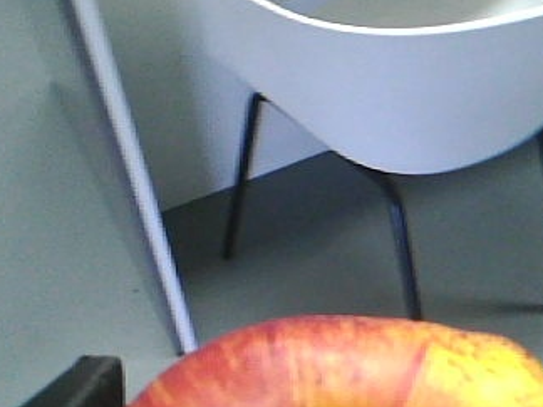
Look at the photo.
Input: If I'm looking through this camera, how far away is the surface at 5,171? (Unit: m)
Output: 1.72
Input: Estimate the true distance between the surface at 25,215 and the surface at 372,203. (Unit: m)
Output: 0.66
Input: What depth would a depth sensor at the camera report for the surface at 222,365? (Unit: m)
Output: 0.10
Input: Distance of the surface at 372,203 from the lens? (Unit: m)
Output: 1.61
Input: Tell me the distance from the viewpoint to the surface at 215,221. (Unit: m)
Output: 1.62
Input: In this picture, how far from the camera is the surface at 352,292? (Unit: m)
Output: 1.48
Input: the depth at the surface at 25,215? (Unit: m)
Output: 1.64
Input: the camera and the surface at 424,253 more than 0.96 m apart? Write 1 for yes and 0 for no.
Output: 1
